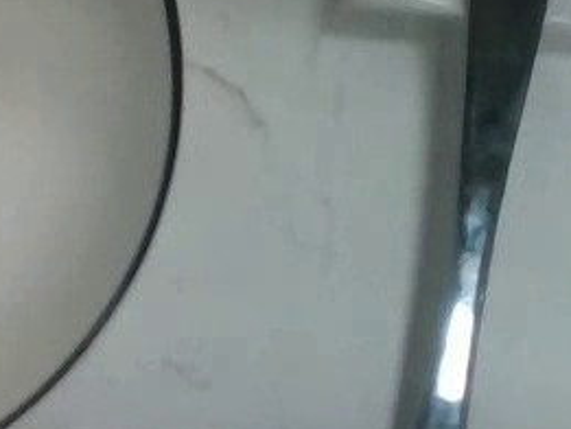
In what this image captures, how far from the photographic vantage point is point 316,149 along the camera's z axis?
0.295 meters

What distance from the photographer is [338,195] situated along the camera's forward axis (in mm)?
297

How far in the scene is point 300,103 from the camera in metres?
0.294

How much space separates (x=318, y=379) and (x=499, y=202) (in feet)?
0.191

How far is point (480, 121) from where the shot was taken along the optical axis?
0.284 metres

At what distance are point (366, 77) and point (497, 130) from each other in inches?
1.25

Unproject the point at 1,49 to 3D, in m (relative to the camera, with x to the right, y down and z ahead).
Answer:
(-0.060, -0.035, 0.285)

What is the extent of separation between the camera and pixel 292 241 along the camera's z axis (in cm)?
29.8

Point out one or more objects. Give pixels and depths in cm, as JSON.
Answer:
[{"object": "knife", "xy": [473, 290], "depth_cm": 29.6}]

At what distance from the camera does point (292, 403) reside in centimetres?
30.3

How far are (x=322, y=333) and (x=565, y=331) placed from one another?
57 millimetres

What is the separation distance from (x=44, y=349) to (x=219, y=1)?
0.275 ft

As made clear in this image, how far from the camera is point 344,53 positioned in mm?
293

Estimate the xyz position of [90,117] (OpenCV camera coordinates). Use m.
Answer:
(-0.041, -0.021, 0.287)

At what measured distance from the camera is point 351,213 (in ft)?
0.977
